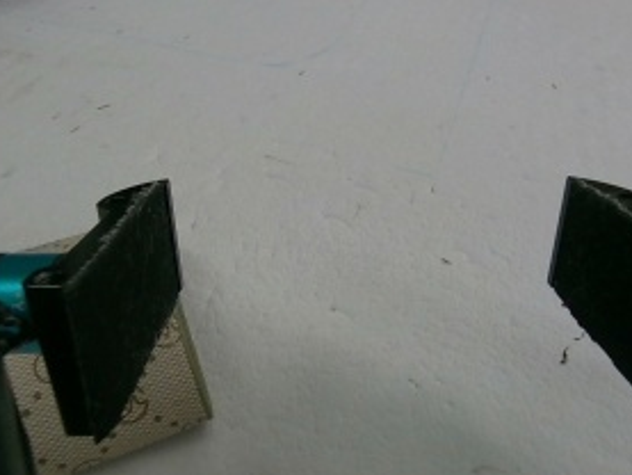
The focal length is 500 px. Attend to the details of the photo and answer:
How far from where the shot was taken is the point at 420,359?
0.449ft

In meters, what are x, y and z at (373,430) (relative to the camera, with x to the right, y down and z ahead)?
(0.014, 0.048, 0.124)

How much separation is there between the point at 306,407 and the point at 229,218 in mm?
74

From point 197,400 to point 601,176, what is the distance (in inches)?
6.60

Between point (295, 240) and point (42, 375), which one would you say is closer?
point (42, 375)

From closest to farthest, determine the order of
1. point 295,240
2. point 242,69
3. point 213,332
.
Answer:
point 213,332, point 295,240, point 242,69

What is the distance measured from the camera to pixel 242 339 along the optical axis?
0.14 m

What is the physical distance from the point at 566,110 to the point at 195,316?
0.18 meters

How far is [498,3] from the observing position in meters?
0.29

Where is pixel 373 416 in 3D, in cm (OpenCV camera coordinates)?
(1.5, 4.6, 12.6)

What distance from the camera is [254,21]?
27.5 centimetres

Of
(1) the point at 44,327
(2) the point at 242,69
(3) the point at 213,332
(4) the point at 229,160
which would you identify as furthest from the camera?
(2) the point at 242,69

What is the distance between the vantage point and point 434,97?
0.739ft

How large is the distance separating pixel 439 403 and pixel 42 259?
0.10 m

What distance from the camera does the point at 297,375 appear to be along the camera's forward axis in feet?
0.44

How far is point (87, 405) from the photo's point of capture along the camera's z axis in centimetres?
7.1

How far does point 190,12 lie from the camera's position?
0.930 ft

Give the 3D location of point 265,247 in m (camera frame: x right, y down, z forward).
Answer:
(-0.016, 0.003, 0.164)

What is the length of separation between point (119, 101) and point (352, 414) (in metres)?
0.17

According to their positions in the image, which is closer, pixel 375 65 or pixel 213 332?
pixel 213 332

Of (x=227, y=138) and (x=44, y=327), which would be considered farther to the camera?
(x=227, y=138)

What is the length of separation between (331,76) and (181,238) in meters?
0.12

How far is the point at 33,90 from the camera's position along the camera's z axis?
228mm
